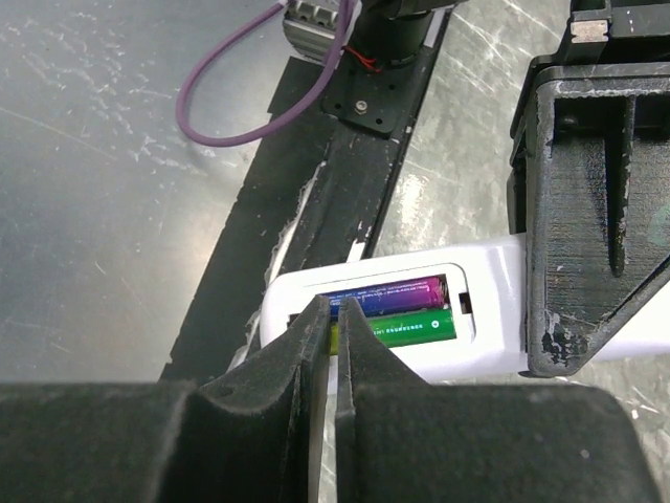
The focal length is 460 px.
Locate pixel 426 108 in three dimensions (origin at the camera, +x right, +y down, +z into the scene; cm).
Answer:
(8.9, -13.8, 43.6)

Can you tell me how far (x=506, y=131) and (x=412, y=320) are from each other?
0.354 meters

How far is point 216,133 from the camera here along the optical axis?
1.328 ft

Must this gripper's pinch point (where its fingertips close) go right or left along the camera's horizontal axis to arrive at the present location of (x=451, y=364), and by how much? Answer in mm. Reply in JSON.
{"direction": "right", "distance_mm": 37}

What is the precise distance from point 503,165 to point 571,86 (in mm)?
321

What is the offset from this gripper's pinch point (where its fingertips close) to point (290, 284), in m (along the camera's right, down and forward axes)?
(-0.015, -0.006, 0.012)

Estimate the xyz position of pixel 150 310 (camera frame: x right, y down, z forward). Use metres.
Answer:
(-0.144, 0.046, 0.359)

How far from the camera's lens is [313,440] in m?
0.095

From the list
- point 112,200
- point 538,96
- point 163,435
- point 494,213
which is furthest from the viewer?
point 494,213

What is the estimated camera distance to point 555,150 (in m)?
0.135

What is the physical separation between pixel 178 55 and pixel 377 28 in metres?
0.184

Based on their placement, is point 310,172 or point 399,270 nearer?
point 399,270

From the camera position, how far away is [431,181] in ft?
1.364

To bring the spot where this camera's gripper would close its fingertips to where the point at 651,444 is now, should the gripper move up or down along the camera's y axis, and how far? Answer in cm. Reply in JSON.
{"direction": "down", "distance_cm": 14.4}

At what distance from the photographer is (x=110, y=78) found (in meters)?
0.410

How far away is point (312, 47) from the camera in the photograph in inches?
16.81

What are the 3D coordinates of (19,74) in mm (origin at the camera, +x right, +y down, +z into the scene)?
(-277, -155, 404)

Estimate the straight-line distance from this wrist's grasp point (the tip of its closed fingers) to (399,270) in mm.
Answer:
25

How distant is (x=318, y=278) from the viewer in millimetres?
160

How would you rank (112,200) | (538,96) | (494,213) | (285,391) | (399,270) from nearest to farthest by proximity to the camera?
1. (285,391)
2. (538,96)
3. (399,270)
4. (112,200)
5. (494,213)

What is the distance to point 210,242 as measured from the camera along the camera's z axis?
37.8 cm

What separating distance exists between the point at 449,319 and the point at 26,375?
0.336 meters

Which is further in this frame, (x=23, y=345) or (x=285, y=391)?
(x=23, y=345)

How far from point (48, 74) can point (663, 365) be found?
0.601 m

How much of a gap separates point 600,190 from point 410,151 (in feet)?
0.988

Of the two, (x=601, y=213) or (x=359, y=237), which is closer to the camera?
(x=601, y=213)

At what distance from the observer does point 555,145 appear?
0.135 m
